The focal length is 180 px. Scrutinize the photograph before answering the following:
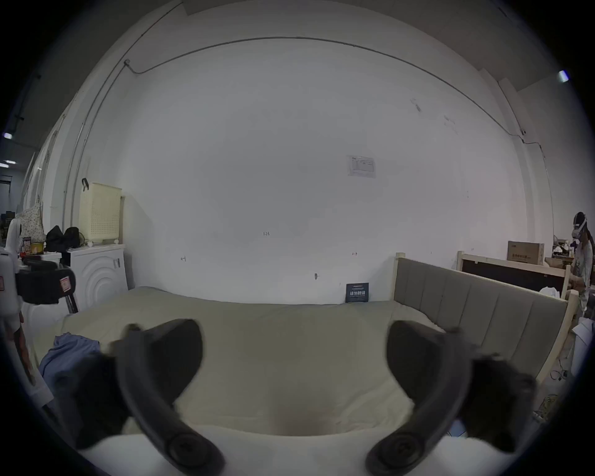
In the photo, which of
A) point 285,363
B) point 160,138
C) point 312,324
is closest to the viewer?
point 285,363

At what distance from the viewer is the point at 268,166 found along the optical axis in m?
1.134

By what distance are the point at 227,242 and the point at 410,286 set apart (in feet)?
4.012

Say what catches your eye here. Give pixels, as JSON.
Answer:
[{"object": "short-sleeved shirt", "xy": [68, 351]}, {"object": "grey padded headboard", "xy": [477, 306]}]

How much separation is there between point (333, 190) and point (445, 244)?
1.122 m

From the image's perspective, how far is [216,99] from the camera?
3.611ft

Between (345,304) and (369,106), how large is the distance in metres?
1.588

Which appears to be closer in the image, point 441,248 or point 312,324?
point 312,324

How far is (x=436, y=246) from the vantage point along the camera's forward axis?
1196 millimetres

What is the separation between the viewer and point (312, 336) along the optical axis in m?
0.718

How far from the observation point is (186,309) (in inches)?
33.97

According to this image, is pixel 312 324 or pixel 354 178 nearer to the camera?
pixel 312 324

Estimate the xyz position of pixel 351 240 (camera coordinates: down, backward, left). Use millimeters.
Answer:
(11, -1171, -371)

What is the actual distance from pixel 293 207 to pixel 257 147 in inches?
19.99

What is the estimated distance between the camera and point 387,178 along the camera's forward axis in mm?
1167

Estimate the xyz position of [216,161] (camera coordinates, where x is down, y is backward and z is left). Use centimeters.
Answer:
(-55.6, -111.8, 58.8)

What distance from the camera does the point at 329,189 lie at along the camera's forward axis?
3.787 ft

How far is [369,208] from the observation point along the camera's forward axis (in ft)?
3.839
